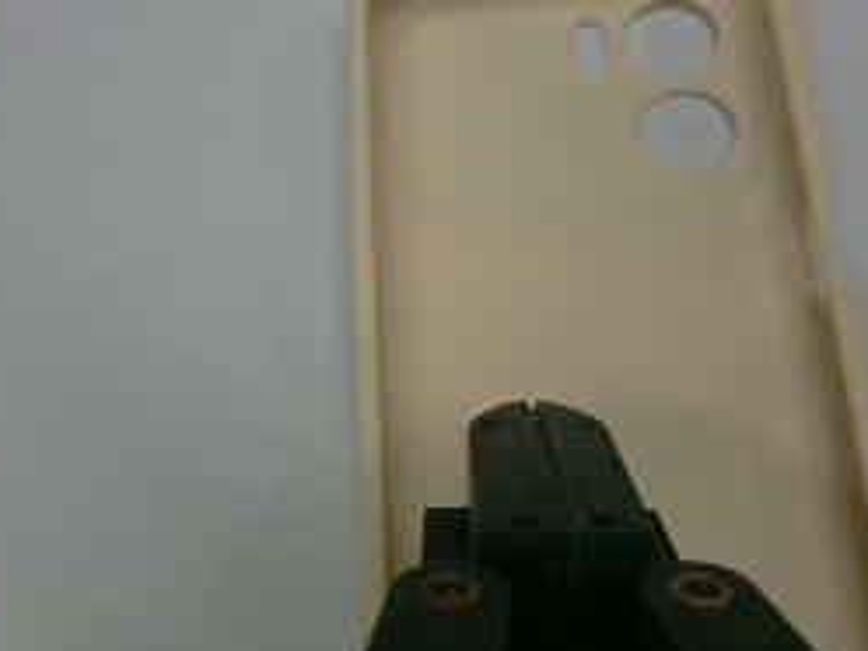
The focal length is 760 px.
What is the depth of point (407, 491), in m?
0.126
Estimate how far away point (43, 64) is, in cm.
15.8
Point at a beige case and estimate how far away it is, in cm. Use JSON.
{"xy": [586, 278], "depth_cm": 13.4}
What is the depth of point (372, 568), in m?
0.123
